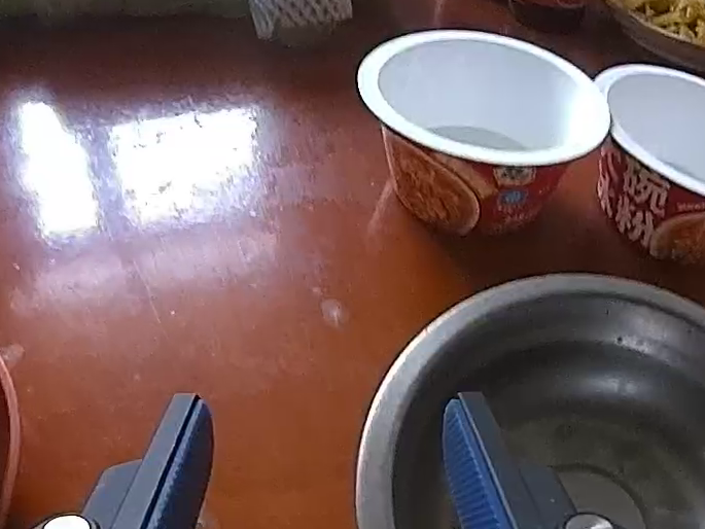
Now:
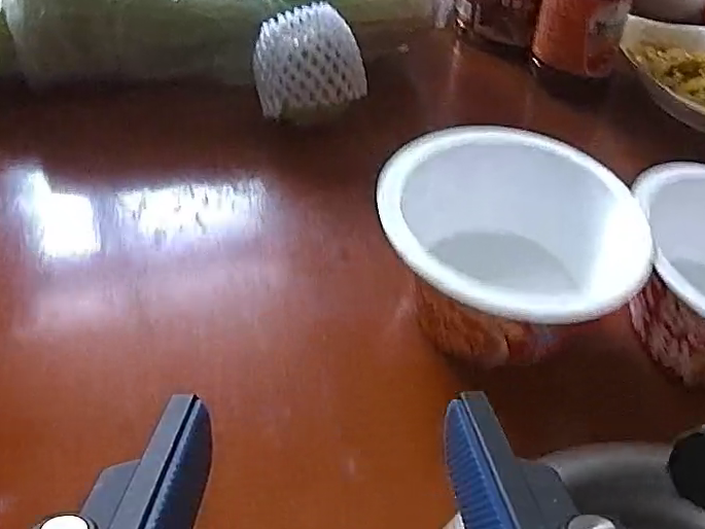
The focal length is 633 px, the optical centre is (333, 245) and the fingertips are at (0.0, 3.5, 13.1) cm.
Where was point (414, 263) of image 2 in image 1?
[389, 123]
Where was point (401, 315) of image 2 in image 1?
[384, 198]
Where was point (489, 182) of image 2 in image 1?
[462, 74]
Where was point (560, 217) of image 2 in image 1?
[528, 106]
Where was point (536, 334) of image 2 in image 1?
[505, 194]
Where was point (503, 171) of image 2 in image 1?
[475, 64]
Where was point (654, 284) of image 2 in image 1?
[615, 157]
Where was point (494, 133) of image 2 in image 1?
[466, 34]
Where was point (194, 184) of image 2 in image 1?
[192, 95]
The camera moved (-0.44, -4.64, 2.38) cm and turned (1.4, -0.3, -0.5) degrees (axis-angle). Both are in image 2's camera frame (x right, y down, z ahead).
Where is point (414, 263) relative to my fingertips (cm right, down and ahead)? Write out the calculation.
Same point in image 1: (389, 123)
Lens distortion: small
Corrected for the turn = (389, 123) rotated by (-1.4, 0.3, 0.5) degrees = (393, 139)
Shift in y = 139 - 263 = -124 px
Pixels from centre = 139 - 245 = -106 px
Depth = (focal length * move down - pixels from centre * move ahead) / shift = (633 * (-4.64) - (-106) * 2.38) / (-124) = (-2937.12 - (-252.28)) / (-124) = -2684.84 / (-124) = 21.7 cm
Right of the camera = (x - centre x) * depth / focal length = (414 - 333) * 21.7 / 633 = 2.8 cm
Down from the camera = (y - centre y) * depth / focal length = (263 - 245) * 21.7 / 633 = 0.6 cm
From the fingertips = (right, down, depth) - fingertips = (2.8, 0.6, 21.7) - (0.0, 3.5, 13.1) = (2.8, -2.9, 8.6) cm
Would closing now pinch that exact spot? no
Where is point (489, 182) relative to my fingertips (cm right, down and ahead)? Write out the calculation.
Same point in image 1: (462, 74)
Lens distortion: small
Corrected for the turn = (462, 74) rotated by (-1.4, 0.3, 0.5) degrees = (466, 91)
Shift in y = 91 - 182 = -91 px
Pixels from centre = 91 - 245 = -154 px
Depth = (focal length * move down - pixels from centre * move ahead) / shift = (633 * (-4.64) - (-154) * 2.38) / (-91) = (-2937.12 - (-366.52)) / (-91) = -2570.6 / (-91) = 28.2 cm
Right of the camera ≈ 7.1 cm
Down from the camera ≈ -2.9 cm
From the fingertips = (right, down, depth) - fingertips = (7.1, -2.9, 28.2) - (0.0, 3.5, 13.1) = (7.1, -6.4, 15.1) cm
Would closing now pinch that exact spot? no
